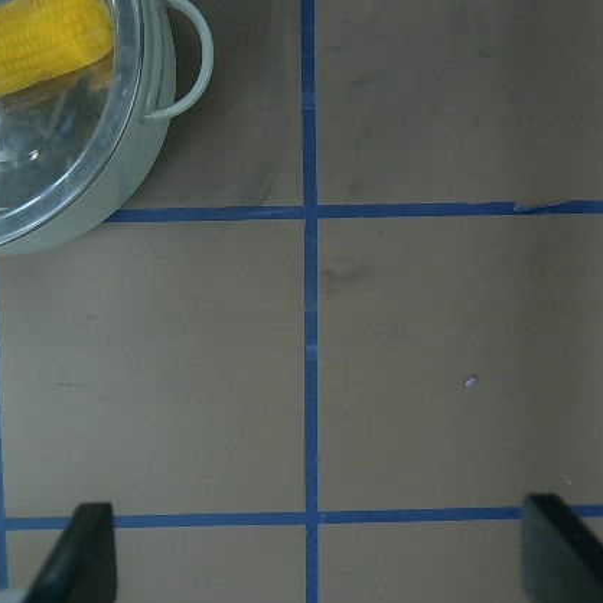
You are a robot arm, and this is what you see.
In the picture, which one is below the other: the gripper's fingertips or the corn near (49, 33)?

The gripper's fingertips.

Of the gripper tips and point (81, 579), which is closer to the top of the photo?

The gripper tips.

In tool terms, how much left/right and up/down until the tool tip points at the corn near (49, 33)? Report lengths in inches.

Left 5.4 inches, then up 6.8 inches.

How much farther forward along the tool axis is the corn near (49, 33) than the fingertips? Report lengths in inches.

About 9.8 inches.

